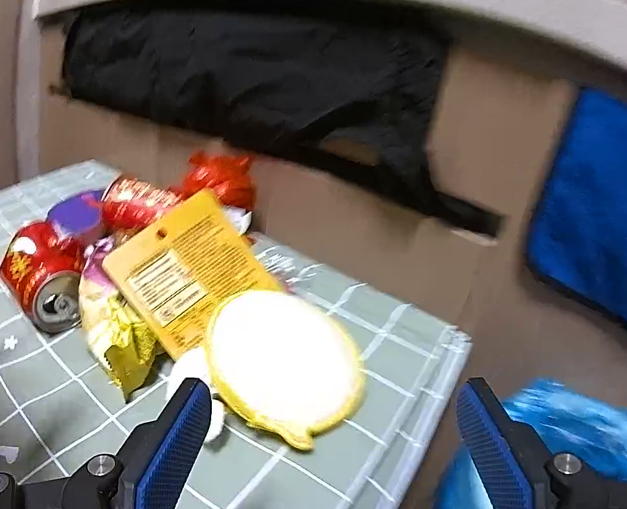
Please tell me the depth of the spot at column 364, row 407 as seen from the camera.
25.0 centimeters
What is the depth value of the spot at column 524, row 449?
7.2 centimeters
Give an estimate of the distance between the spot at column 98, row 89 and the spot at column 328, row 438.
60.1 centimeters
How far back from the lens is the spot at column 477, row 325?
35.3 centimeters
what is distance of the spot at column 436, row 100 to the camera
31.2 centimeters
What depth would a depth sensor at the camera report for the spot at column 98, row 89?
53.2 centimeters
